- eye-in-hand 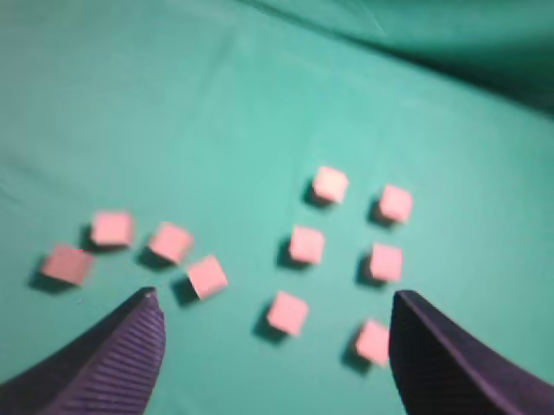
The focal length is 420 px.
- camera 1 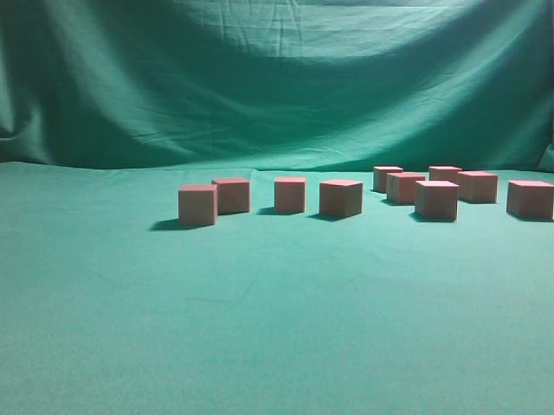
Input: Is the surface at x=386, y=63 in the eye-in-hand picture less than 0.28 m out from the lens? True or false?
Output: false
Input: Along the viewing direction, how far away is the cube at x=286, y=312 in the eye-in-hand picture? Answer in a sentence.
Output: It's roughly 0.408 m from the lens.
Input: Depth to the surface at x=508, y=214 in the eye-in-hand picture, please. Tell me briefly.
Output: Around 0.522 m.
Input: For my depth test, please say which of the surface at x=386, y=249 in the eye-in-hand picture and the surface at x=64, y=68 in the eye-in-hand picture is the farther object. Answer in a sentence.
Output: It's the surface at x=64, y=68 in the eye-in-hand picture.
